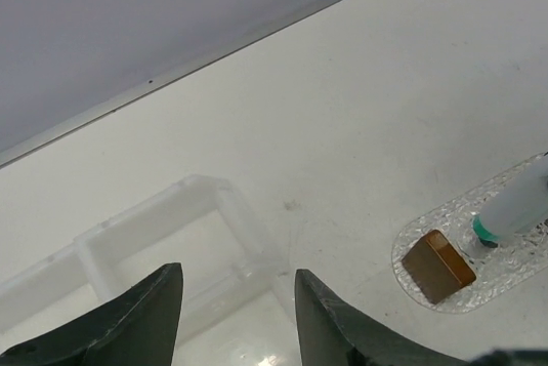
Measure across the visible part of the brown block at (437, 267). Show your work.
True span ≈ 5.8 cm
Endpoints: (417, 241), (455, 291)
Apparent span = √((455 − 417)² + (291 − 241)²) = 63 px
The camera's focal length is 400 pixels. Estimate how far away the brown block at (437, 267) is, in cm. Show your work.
Depth = focal length × true span ÷ apparent span = 400 × 5.8 ÷ 63 = 36.8 cm
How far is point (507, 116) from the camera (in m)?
0.528
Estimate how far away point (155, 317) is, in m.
0.113
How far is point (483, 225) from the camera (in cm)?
32.5
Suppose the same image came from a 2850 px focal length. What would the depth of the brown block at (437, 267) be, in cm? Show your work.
Depth = focal length × true span ÷ apparent span = 2850 × 5.8 ÷ 63 = 262.4 cm
